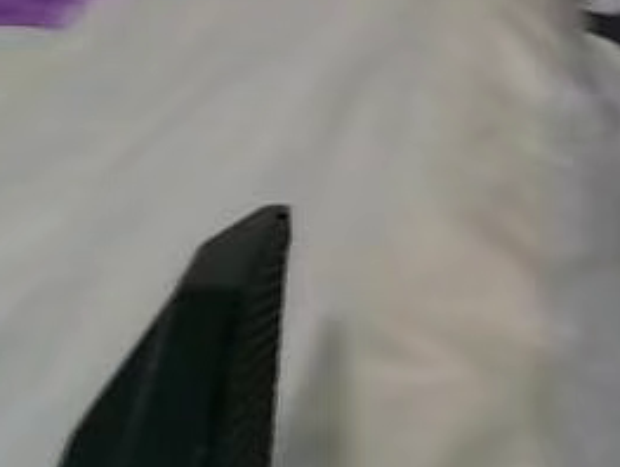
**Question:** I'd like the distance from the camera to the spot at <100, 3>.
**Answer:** about 38.7 cm

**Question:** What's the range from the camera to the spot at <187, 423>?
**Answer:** about 7.8 cm

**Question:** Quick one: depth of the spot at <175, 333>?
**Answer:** about 8.6 cm

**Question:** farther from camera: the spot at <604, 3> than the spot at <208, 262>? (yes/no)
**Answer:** yes

